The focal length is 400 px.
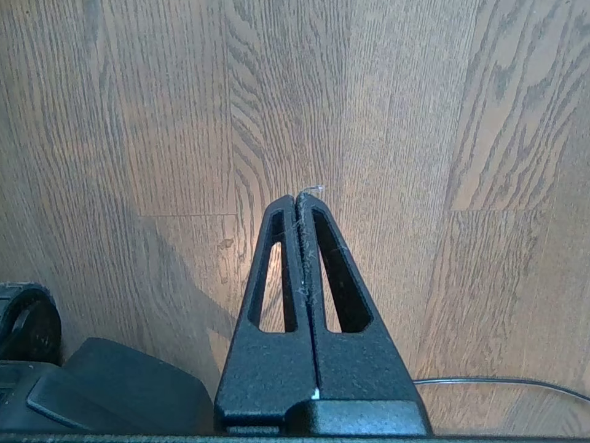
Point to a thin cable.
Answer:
(520, 381)

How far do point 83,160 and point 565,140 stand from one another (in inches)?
21.50

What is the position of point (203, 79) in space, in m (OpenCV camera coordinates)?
(-0.098, -0.151, 0.415)

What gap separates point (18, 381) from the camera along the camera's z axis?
33.1 centimetres

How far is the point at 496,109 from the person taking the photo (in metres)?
0.443

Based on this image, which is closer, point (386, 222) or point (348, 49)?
point (348, 49)

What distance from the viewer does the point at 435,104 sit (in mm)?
436

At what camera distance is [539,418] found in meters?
0.636

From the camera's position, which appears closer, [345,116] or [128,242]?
[345,116]

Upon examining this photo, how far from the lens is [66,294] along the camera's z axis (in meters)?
0.515

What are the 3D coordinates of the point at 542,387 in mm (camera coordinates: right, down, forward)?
(364, 246, 611)

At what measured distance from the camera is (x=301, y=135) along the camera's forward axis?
1.453 feet

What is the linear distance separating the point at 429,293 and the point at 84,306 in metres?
0.465

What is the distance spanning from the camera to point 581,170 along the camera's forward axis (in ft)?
1.569

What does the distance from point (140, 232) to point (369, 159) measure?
29.1 centimetres

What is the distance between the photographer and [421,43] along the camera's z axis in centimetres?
41.2

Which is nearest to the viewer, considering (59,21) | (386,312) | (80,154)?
(59,21)

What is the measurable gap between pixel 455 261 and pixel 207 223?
0.314 metres
